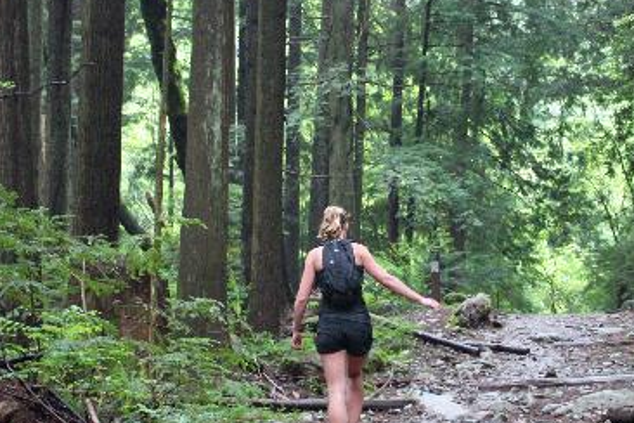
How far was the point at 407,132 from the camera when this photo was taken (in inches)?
1252

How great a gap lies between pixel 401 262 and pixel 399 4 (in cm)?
823

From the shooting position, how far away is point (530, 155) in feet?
103

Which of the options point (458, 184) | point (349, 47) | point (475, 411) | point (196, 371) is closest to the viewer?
point (196, 371)

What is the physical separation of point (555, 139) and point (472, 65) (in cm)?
638

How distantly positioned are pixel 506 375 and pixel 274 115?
5.15 m

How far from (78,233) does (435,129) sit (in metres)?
20.0

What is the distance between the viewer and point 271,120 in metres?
15.6

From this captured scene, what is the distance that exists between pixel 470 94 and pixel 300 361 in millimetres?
18866

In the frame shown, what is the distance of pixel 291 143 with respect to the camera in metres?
27.0

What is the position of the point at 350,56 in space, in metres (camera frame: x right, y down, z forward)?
(0.69, -3.12, 20.90)

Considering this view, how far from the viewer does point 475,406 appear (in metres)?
12.3

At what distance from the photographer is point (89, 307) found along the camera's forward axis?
9.77 m

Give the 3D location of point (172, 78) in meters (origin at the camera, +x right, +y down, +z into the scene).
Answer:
(-2.43, -2.24, 17.78)

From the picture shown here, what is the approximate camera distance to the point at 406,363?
15.0 m

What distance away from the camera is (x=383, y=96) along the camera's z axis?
2913 centimetres

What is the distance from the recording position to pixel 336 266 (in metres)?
8.48

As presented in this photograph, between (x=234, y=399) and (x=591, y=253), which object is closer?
(x=234, y=399)

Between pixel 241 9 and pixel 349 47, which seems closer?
pixel 349 47

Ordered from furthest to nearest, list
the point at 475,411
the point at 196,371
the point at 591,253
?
the point at 591,253
the point at 475,411
the point at 196,371

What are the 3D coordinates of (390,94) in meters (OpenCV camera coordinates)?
(2.10, -3.33, 29.40)

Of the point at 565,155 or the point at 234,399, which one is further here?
the point at 565,155

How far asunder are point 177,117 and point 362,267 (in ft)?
30.2
